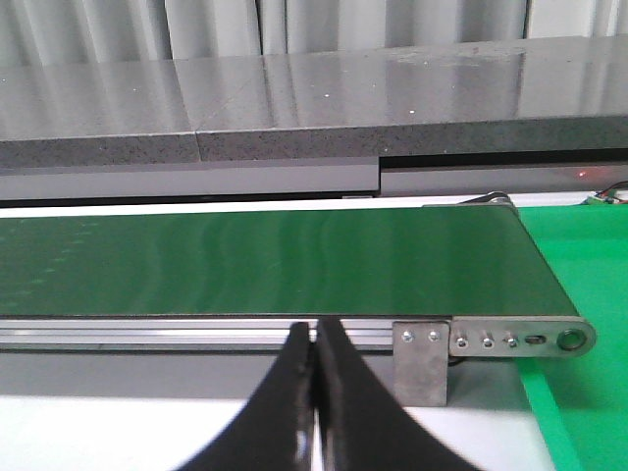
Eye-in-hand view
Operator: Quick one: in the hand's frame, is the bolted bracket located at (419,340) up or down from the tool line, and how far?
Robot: down 10.0 cm
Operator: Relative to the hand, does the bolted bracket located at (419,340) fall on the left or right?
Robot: right
